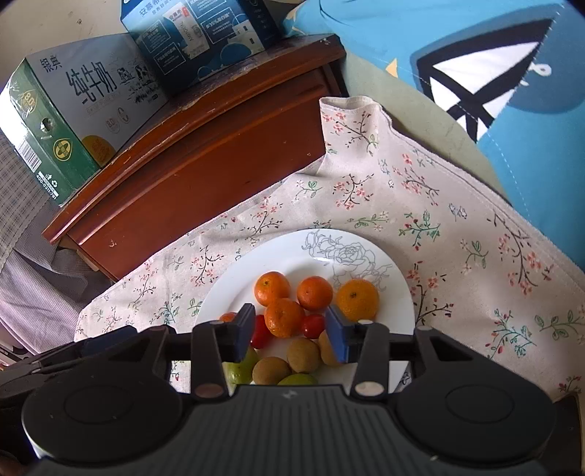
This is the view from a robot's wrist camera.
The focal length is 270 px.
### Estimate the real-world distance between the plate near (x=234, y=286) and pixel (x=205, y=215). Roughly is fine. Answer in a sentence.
I'd say 0.14 m.

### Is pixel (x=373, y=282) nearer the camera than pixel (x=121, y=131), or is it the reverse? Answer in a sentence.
Pixel (x=373, y=282) is closest.

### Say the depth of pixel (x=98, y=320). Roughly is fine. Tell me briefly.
Roughly 0.38 m.

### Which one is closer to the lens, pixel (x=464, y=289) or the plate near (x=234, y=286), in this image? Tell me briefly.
Pixel (x=464, y=289), it seems.

